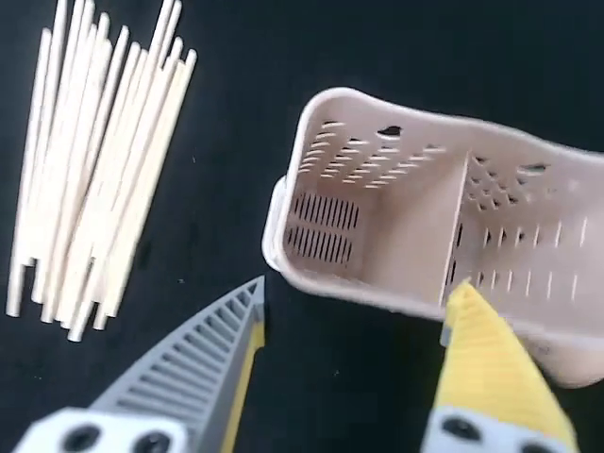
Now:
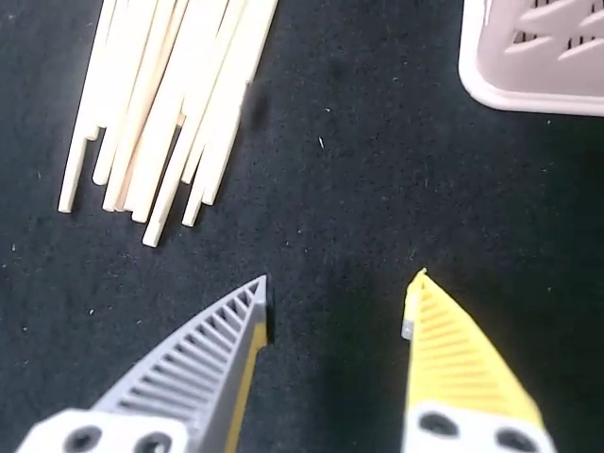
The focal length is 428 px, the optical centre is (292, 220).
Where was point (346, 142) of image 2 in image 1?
[198, 281]
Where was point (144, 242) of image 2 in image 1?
[71, 339]
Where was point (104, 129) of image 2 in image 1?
[36, 260]
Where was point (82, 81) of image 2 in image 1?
[14, 218]
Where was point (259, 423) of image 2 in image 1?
hidden
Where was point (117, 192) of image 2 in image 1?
[50, 307]
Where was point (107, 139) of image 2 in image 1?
[39, 268]
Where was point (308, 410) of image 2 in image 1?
hidden
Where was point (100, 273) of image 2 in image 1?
[41, 357]
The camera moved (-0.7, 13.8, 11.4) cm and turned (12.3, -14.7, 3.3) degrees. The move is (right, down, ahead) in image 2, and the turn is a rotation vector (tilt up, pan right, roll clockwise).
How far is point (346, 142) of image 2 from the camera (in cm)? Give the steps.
In image 1: (198, 281)
Lens distortion: small
Without the rotation = (198, 281) rotated by (-12.3, 14.7, -3.3) degrees = (314, 380)
Disparity in y = 380 - 142 = 238 px
Pixels from centre = 380 - 220 = 160 px
Depth = (focal length · move down - pixels from centre · move ahead) / disparity = (428 · 13.8 - 160 · 11.4) / 238 = (5906.4 - 1824) / 238 = 4082.4 / 238 = 17.2 cm
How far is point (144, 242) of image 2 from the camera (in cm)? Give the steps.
In image 1: (71, 339)
Lens distortion: small
Without the rotation = (71, 339) rotated by (-12.3, 14.7, -3.3) degrees = (193, 439)
Disparity in y = 439 - 242 = 197 px
Pixels from centre = 439 - 220 = 219 px
Depth = (focal length · move down - pixels from centre · move ahead) / disparity = (428 · 13.8 - 219 · 11.4) / 197 = (5906.4 - 2496.6) / 197 = 3409.8 / 197 = 17.3 cm
